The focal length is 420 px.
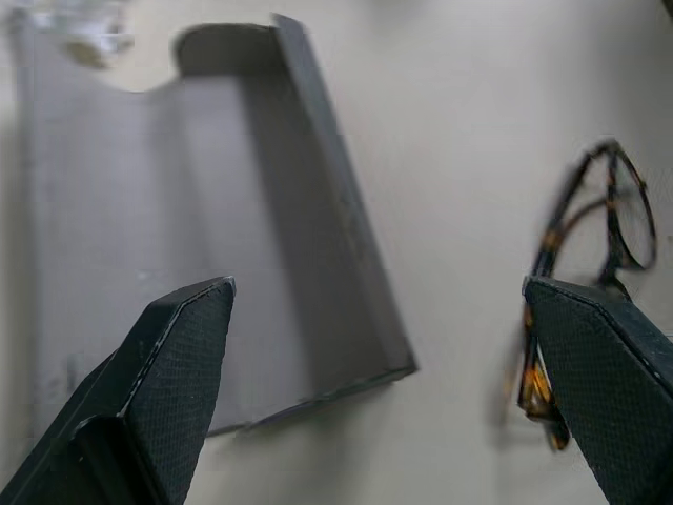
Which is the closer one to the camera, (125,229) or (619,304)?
(619,304)

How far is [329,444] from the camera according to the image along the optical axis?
133mm

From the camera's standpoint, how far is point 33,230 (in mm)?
111

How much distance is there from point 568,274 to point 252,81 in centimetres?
15.3

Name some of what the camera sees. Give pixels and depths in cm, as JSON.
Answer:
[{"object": "case", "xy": [188, 210], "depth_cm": 15.5}]

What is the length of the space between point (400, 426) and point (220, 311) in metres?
0.08

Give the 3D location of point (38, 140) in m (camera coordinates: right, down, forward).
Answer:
(-0.091, -0.035, 0.124)

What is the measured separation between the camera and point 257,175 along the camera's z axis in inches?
6.37

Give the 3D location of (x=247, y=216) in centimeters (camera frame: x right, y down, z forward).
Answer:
(-3.4, -1.5, 15.6)

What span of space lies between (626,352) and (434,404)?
0.09 meters

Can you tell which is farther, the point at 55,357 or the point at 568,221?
the point at 568,221

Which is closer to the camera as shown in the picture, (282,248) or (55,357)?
(55,357)

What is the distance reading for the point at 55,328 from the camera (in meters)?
0.11

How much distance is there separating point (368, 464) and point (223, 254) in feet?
0.29

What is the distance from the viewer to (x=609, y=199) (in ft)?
0.59

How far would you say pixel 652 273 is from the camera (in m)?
0.17

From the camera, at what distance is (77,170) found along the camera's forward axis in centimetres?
13.6

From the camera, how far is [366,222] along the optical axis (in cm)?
14.0
